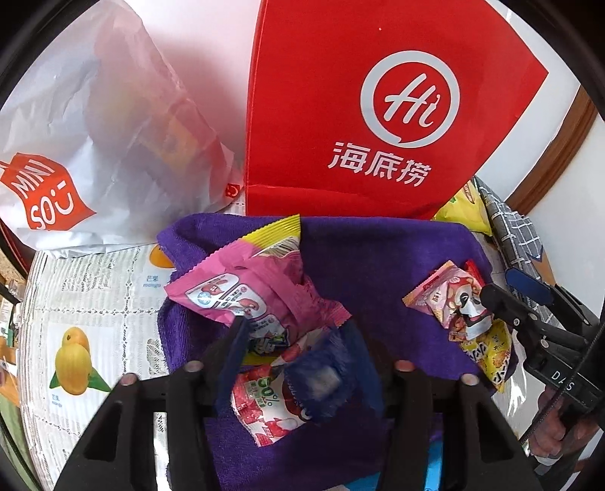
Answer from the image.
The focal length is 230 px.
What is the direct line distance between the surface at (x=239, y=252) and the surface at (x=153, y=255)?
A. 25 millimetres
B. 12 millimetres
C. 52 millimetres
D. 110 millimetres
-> D.
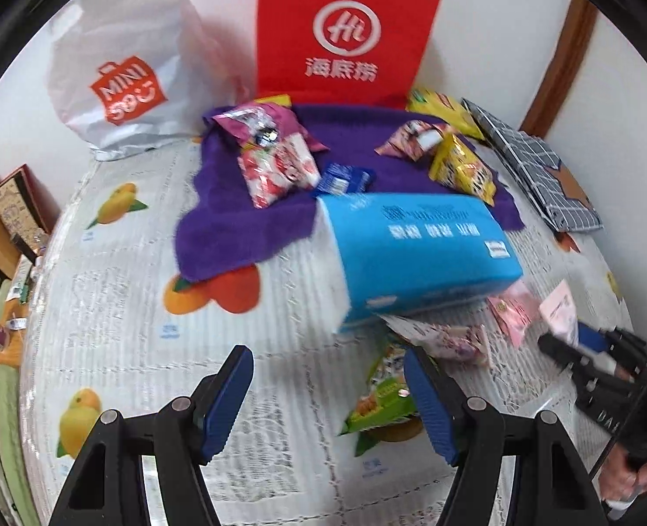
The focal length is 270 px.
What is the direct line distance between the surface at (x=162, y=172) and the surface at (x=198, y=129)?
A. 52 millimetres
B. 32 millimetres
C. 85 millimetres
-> C.
